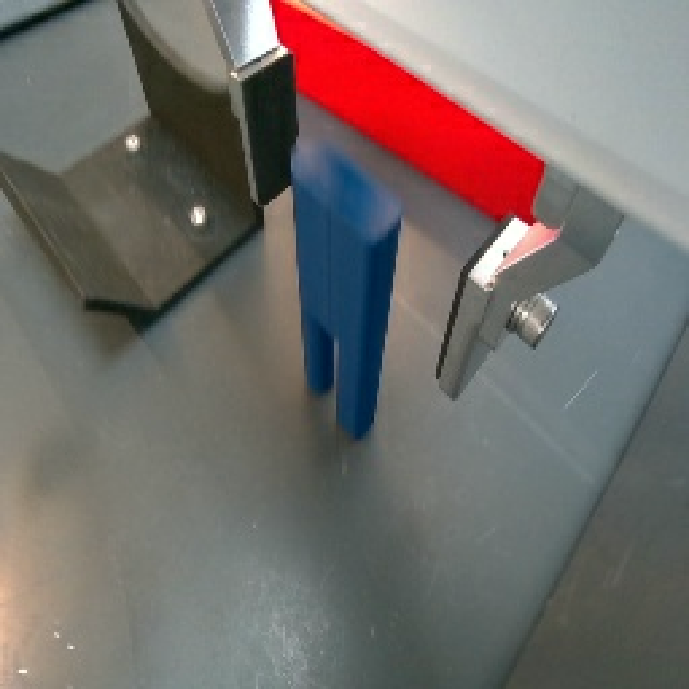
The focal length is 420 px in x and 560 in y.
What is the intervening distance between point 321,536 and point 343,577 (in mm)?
15

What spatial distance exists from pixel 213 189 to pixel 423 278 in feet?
0.448

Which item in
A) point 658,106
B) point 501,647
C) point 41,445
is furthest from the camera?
point 41,445

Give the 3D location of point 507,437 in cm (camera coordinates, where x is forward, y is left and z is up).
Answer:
(20.1, -8.2, -3.4)

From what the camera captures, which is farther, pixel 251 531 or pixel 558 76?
pixel 251 531

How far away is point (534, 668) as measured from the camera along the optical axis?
149 millimetres

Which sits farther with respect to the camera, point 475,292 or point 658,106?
point 475,292

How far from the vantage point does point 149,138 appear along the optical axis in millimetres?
285

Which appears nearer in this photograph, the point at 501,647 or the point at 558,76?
the point at 558,76

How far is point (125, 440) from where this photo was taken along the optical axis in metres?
0.200

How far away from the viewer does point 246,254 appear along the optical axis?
25.1cm

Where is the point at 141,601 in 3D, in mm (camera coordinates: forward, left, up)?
(170, 80, -79)

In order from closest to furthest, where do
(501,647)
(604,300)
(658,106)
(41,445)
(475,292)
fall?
(658,106)
(475,292)
(501,647)
(41,445)
(604,300)

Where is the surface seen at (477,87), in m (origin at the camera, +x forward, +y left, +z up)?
(0.074, -0.025, 0.034)

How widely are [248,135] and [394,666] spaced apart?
0.154 metres

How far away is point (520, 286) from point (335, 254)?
5.8cm

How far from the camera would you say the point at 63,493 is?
0.189 metres

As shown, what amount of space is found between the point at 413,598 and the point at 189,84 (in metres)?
0.226

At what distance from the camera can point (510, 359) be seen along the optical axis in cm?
22.0

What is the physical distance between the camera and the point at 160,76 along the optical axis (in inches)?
10.08

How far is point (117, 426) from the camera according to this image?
0.666 ft

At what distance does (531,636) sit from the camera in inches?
6.20

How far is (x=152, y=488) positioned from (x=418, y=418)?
127mm
